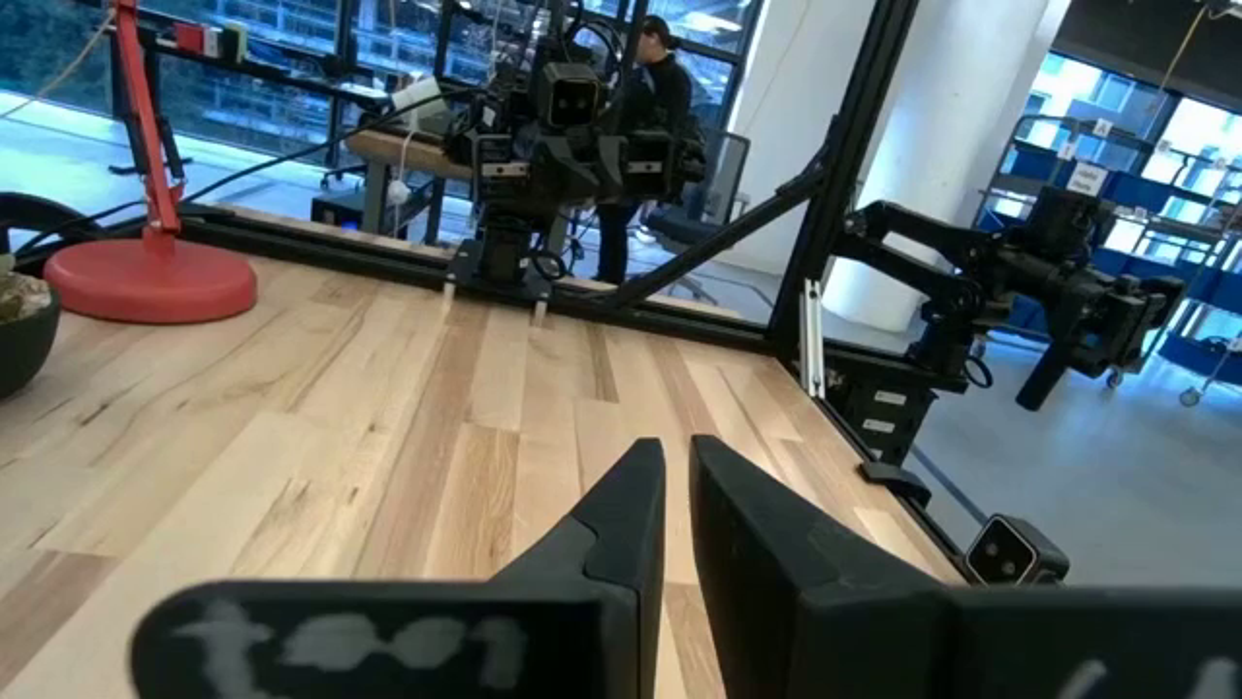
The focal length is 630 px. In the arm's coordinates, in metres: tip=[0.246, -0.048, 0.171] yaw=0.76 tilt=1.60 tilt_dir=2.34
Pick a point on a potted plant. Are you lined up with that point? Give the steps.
Potted plant: at (32, 329)
Where the gripper would land if it went straight down: below the image
Gap right in the image ≈ -0.332 m
Gap up in the image ≈ 0.247 m
Image right, in the arm's axes = (cos(yaw), sin(yaw)) = (cos(0.76), sin(0.76)) = (0.725, 0.689)
Image up, in the arm's axes = (-sin(yaw), cos(yaw)) = (-0.689, 0.725)
Move = gap right * image right + gap up * image up = -0.332 * (0.725, 0.689) + 0.247 * (-0.689, 0.725) = (-0.411, -0.050) m
Target = tip + move = (0.246, -0.048) + (-0.411, -0.050) = (-0.165, -0.098) m
Distance to move = sqrt((-0.411)^2 + (-0.050)^2) = 0.414 m
Lined up (within 0.02 m)? 0.414 >= 0.02, so no
